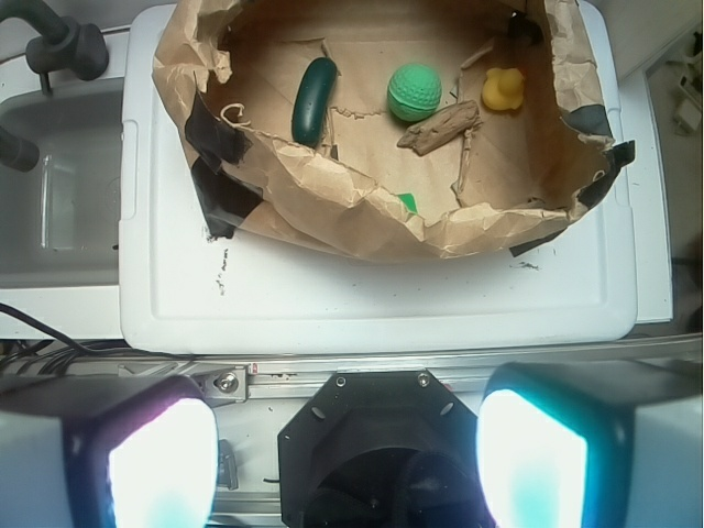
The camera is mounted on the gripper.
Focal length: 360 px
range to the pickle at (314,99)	27.0cm
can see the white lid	true
